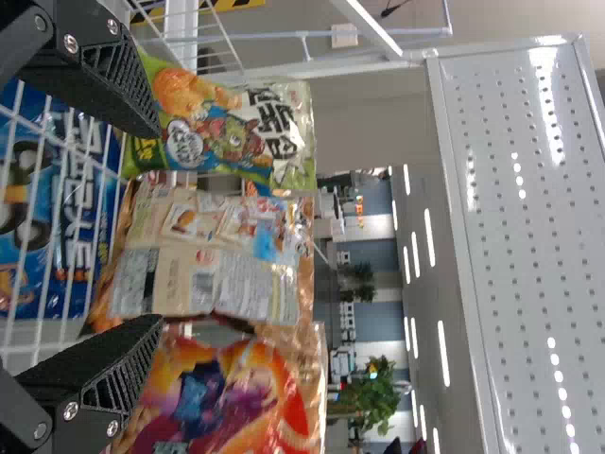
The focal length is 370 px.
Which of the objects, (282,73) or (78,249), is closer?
(78,249)

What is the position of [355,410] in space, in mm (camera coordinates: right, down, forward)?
(862, 3256, 6499)

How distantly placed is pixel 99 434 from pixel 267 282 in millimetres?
251

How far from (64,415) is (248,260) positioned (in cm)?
26.5

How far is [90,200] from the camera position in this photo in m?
0.39

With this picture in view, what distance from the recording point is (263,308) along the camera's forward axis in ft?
1.11

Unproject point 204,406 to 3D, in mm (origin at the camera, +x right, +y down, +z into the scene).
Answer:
(-89, 160, 325)

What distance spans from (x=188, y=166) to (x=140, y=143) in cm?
5.3

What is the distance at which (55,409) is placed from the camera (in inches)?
3.35

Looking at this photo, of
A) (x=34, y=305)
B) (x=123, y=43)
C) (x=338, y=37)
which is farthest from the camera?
(x=338, y=37)

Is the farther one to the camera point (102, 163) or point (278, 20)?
point (278, 20)

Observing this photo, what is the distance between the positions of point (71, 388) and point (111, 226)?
1.144 feet

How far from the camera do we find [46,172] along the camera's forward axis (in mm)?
375

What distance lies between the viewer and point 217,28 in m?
1.81

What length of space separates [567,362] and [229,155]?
15.84 inches

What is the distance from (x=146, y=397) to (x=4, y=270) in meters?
0.19

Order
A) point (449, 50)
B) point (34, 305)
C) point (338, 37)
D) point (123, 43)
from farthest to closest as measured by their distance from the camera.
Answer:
point (338, 37) > point (449, 50) > point (34, 305) > point (123, 43)

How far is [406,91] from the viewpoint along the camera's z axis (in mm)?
1598

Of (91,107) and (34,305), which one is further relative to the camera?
(34,305)

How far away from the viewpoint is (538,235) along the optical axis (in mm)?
396

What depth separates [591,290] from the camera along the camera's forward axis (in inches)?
14.85

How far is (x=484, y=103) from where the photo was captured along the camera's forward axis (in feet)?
1.48

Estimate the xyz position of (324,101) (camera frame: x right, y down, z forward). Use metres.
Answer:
(0.081, -0.554, 1.670)
